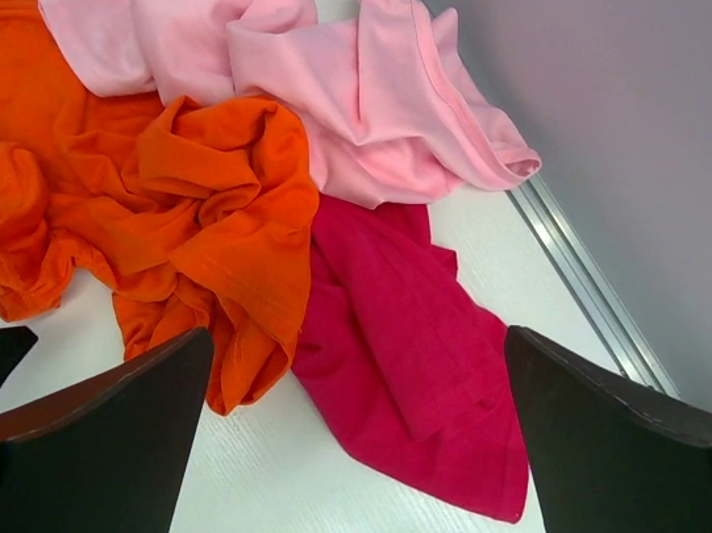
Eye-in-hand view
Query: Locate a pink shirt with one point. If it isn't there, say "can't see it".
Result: (333, 75)
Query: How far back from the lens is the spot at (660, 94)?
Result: 34.4 cm.
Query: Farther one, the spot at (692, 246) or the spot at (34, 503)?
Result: The spot at (692, 246).
